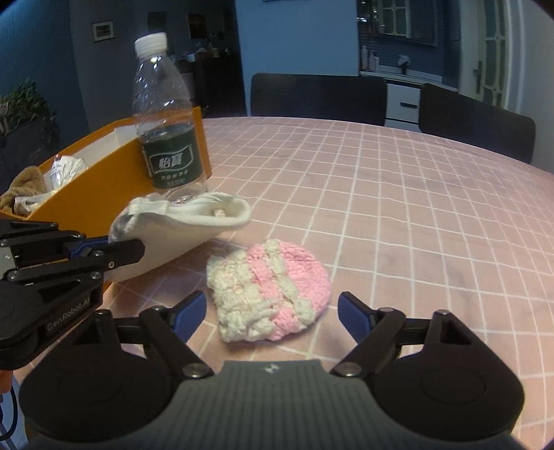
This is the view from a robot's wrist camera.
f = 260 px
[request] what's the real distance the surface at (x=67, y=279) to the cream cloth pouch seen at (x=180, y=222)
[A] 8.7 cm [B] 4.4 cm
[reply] A
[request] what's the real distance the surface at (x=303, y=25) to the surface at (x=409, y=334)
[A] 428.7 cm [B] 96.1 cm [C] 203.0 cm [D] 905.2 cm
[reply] C
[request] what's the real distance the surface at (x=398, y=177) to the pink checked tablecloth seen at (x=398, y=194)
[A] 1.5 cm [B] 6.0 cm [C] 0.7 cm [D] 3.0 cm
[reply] B
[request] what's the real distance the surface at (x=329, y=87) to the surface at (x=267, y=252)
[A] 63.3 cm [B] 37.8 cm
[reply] A
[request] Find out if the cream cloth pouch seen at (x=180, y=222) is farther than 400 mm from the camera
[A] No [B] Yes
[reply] A
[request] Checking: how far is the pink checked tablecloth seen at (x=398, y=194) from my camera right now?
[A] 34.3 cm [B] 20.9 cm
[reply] A
